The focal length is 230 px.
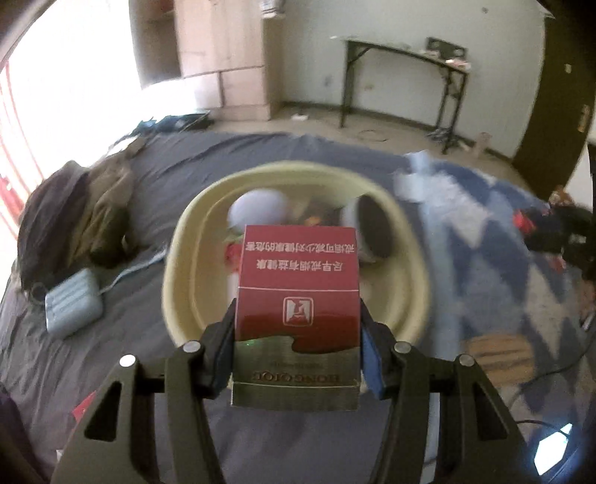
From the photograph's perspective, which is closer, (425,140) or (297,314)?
(297,314)

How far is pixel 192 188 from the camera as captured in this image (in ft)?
0.967

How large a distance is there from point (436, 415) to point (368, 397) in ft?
0.232

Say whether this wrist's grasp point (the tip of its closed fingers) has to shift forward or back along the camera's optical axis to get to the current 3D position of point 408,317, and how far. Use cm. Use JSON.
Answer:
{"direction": "forward", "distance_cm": 4.2}

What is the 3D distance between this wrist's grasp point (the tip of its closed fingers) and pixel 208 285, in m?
0.101

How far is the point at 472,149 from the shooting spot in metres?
1.277

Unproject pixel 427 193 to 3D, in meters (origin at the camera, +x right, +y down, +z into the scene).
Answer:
(0.187, -0.072, 0.290)

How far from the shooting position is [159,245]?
235mm

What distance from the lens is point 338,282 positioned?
0.322 feet

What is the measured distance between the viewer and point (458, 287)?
0.666ft

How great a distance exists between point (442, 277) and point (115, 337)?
0.358 meters

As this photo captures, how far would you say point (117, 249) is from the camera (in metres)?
0.211

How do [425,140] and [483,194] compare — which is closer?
[483,194]

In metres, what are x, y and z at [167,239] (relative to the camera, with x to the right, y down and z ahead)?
(-0.155, -0.004, 0.241)

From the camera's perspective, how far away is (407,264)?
20.6 centimetres

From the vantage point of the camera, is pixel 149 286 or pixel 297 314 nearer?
pixel 297 314

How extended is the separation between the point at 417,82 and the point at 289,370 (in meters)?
1.884

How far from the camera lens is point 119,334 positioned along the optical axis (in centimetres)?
16.9

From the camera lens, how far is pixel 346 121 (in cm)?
143.4

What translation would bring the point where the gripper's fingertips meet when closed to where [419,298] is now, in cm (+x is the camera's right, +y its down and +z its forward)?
(10.8, 1.4, 4.9)

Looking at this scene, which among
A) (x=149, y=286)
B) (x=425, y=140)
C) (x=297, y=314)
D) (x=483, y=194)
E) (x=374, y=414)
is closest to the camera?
(x=297, y=314)

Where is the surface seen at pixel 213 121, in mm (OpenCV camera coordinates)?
(-623, -883, 1426)

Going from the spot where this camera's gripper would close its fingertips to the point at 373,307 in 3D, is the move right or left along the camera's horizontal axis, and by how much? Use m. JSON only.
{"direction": "right", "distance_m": 0.067}

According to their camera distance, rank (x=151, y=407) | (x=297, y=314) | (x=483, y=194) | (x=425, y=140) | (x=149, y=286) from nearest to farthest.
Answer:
1. (x=151, y=407)
2. (x=297, y=314)
3. (x=149, y=286)
4. (x=483, y=194)
5. (x=425, y=140)

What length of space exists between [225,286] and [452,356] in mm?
225
